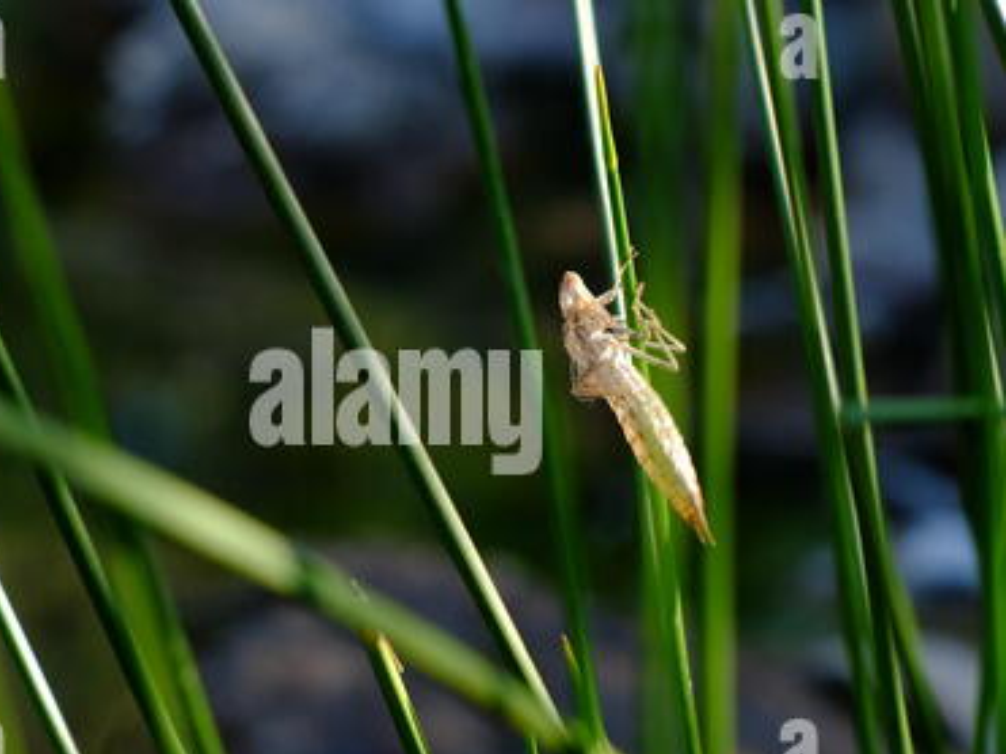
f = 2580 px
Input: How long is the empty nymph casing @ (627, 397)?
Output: Somewhere around 4 cm.
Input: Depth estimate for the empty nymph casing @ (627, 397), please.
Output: Its depth is about 35 cm.
